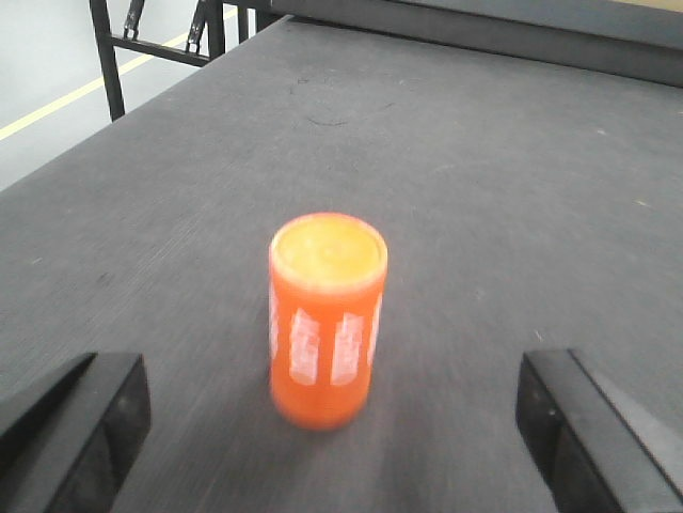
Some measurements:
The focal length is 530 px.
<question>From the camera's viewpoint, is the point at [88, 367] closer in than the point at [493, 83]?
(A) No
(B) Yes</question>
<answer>(B)</answer>
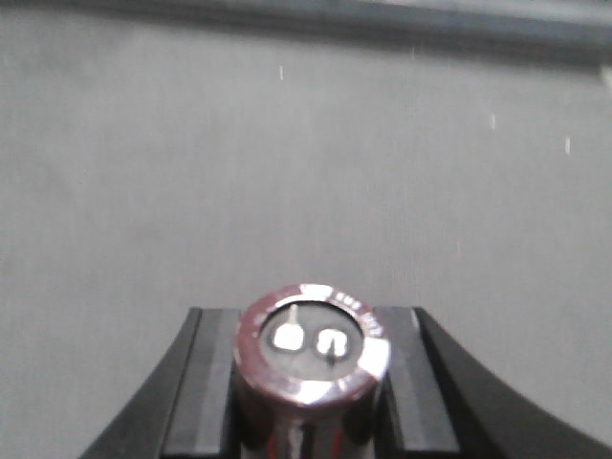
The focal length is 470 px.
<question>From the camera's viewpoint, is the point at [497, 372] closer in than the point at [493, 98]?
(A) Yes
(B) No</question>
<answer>(A)</answer>
